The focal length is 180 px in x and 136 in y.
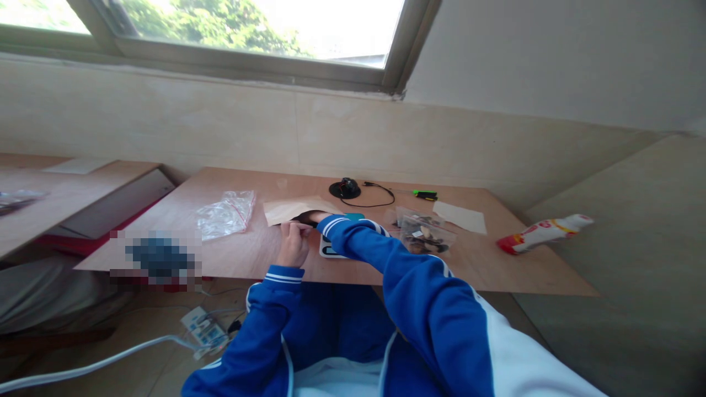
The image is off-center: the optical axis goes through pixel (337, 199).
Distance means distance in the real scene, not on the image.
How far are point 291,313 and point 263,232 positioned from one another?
27.1 centimetres

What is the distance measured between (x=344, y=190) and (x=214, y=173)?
0.539 meters

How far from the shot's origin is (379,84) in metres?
0.479

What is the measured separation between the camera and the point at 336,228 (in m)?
0.315

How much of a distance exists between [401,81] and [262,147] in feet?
1.643

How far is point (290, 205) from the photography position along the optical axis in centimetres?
41.0

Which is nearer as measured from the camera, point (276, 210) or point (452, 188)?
point (276, 210)

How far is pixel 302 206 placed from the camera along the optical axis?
394 millimetres

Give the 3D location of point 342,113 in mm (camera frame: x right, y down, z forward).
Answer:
(16, -351, 539)

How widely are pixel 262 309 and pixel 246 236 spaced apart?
263 mm

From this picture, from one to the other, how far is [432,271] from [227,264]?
0.436 metres

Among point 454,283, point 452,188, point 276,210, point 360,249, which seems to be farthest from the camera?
point 452,188

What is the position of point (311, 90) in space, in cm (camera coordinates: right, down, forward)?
(-7.1, -40.5, 49.1)

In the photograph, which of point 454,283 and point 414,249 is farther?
point 414,249

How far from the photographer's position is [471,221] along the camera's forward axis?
0.616 meters

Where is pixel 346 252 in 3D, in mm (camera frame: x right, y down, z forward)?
(16, 121, 306)

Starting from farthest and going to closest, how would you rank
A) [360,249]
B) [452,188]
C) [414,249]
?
[452,188] > [414,249] > [360,249]

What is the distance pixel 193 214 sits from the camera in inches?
20.26

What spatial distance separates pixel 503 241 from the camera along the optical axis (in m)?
0.518

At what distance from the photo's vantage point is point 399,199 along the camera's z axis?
2.193ft

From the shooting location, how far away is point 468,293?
19.8cm

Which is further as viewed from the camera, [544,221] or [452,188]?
[452,188]

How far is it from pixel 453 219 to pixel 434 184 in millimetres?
245
